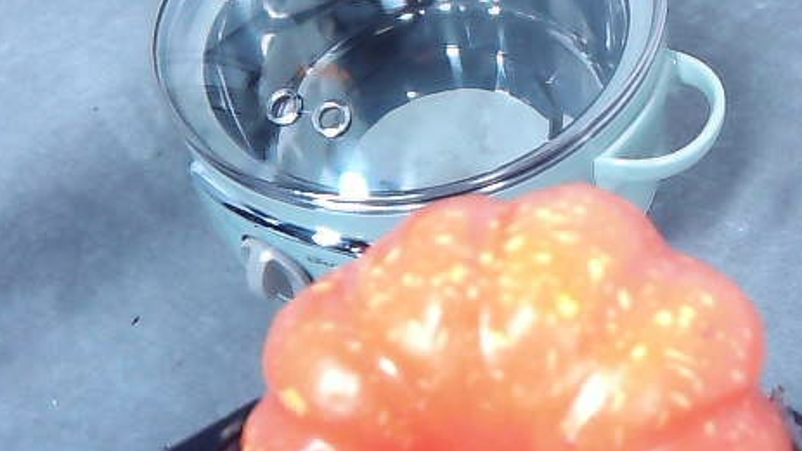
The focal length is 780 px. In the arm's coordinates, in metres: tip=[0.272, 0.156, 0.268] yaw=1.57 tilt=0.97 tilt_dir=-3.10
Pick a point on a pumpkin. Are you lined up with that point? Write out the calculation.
Pumpkin: pixel (513, 437)
Where the gripper would land if lowered vertically: (517, 420)
Error right in the picture ≈ 0.002 m
Error up in the picture ≈ -0.021 m
Picture right, in the arm's axes = (cos(yaw), sin(yaw)) = (cos(1.57), sin(1.57)) = (0.001, 1.000)
Picture up, in the arm's axes = (-sin(yaw), cos(yaw)) = (-1.000, 0.001)
Move = error right × picture right + error up × picture up = 0.002 × (0.001, 1.000) + (-0.021) × (-1.000, 0.001) = (0.021, 0.002) m
Goal = tip + move = (0.272, 0.156) + (0.021, 0.002) = (0.293, 0.158) m
Length of the move = √(0.021² + 0.002²) = 0.021 m
Lined up (within 0.02 m)? 0.021 ≥ 0.02, so no
